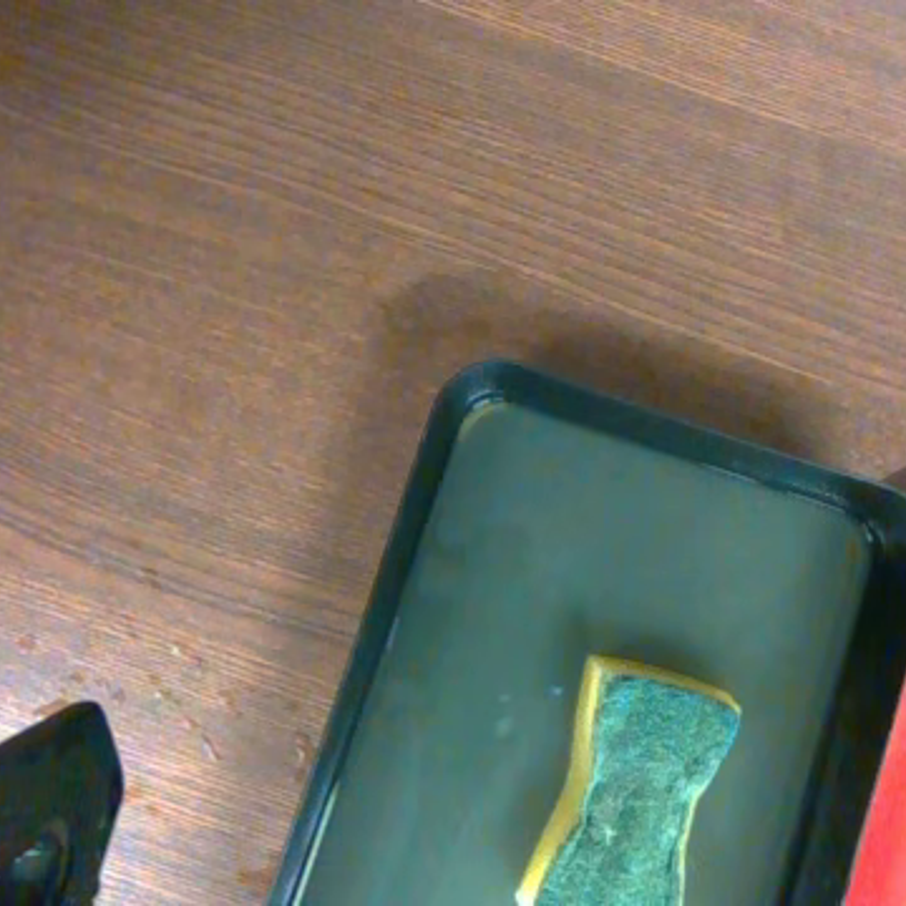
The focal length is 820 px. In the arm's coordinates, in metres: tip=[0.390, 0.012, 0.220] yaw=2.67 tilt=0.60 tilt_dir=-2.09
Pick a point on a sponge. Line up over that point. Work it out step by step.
Sponge: at (655, 721)
Spot straight below the gripper: (501, 624)
Offset right in the picture ≈ 0.056 m
Offset up in the picture ≈ -0.032 m
Picture right, in the arm's axes = (cos(yaw), sin(yaw)) = (cos(2.67), sin(2.67)) = (-0.891, 0.454)
Picture up, in the arm's axes = (-sin(yaw), cos(yaw)) = (-0.454, -0.891)
Move = offset right × picture right + offset up × picture up = 0.056 × (-0.891, 0.454) + (-0.032) × (-0.454, -0.891) = (-0.035, 0.054) m
Target = tip + move = (0.390, 0.012) + (-0.035, 0.054) = (0.355, 0.066) m
Length of the move = √((-0.035)² + 0.054²) = 0.064 m
Lined up to begin with (within 0.02 m)? 0.064 ≥ 0.02, so no
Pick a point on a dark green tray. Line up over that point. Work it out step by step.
Dark green tray: at (610, 532)
Spot straight below the gripper: (501, 624)
Offset right in the picture ≈ 0.042 m
Offset up in the picture ≈ 0.036 m
Picture right, in the arm's axes = (cos(yaw), sin(yaw)) = (cos(2.67), sin(2.67)) = (-0.891, 0.454)
Picture up, in the arm's axes = (-sin(yaw), cos(yaw)) = (-0.454, -0.891)
Move = offset right × picture right + offset up × picture up = 0.042 × (-0.891, 0.454) + 0.036 × (-0.454, -0.891) = (-0.054, -0.013) m
Target = tip + move = (0.390, 0.012) + (-0.054, -0.013) = (0.336, -0.001) m
Length of the move = √((-0.054)² + (-0.013)²) = 0.056 m
Lined up to begin with (within 0.02 m)? 0.056 ≥ 0.02, so no
